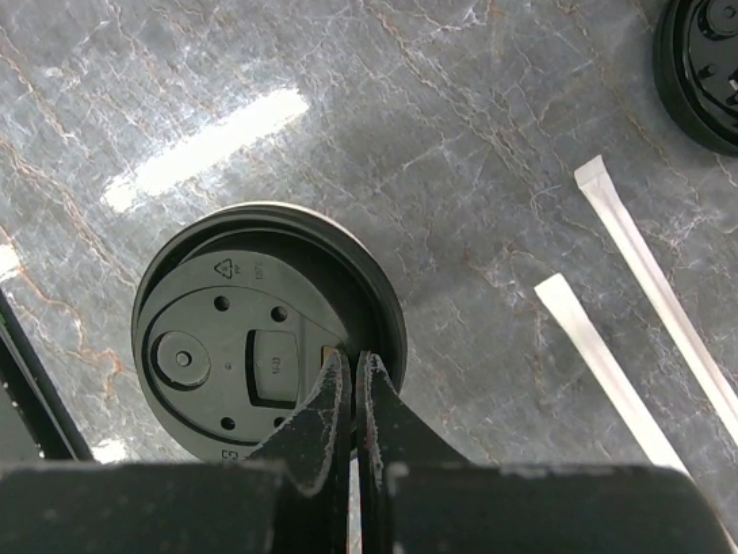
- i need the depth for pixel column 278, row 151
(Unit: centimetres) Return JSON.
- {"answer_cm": 26.4}
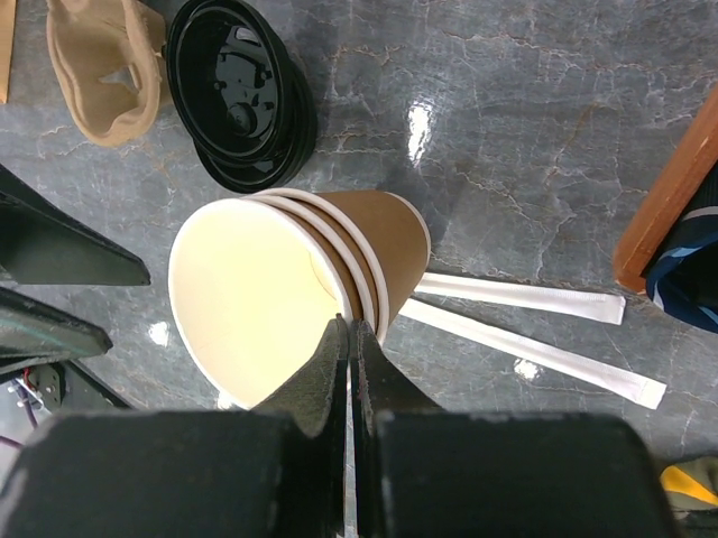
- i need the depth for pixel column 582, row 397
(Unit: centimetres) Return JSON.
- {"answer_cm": 24.5}
